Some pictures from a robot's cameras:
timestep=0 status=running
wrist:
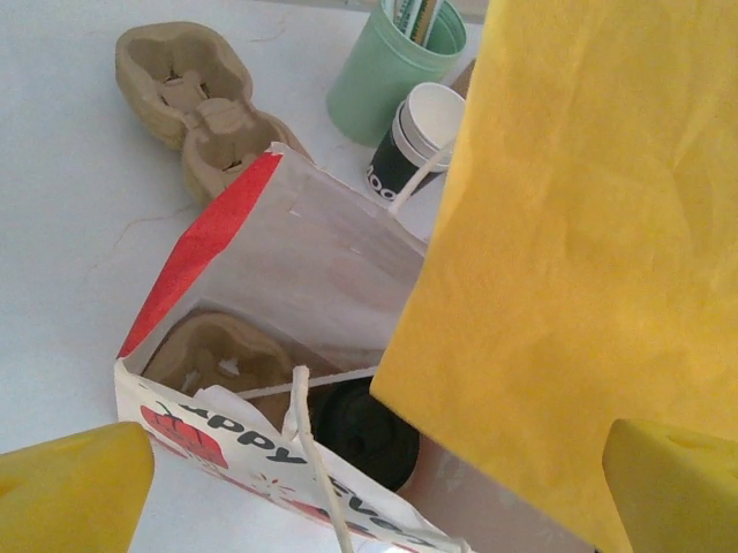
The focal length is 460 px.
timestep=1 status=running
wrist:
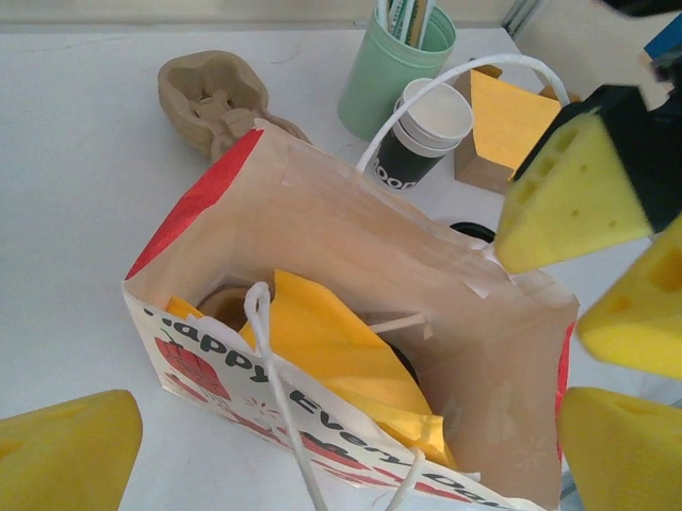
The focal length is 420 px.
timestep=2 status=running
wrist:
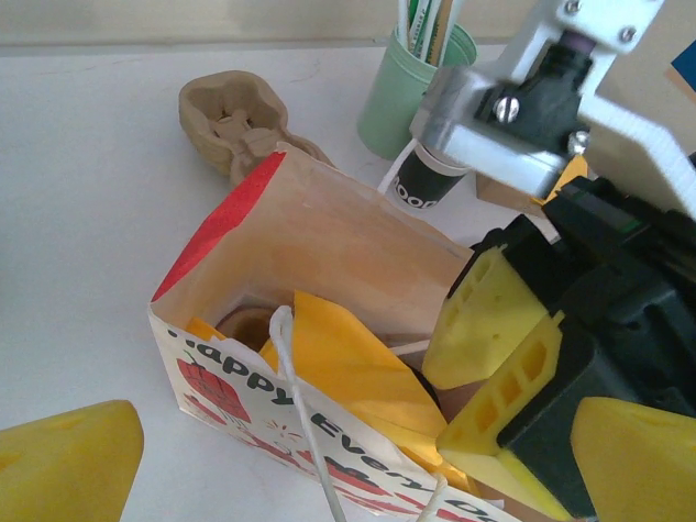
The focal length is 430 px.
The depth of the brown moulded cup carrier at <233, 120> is 51.7 cm.
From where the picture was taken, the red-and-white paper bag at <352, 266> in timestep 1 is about 31.5 cm away.
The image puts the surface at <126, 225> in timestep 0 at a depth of 41.3 cm.
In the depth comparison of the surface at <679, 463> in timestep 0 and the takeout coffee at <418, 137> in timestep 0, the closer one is the surface at <679, 463> in timestep 0.
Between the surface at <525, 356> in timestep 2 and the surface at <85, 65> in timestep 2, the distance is 63.2 cm.
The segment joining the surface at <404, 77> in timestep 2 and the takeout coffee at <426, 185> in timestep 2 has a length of 12.6 cm.
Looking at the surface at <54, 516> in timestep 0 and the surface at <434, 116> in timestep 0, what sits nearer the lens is the surface at <54, 516> in timestep 0.
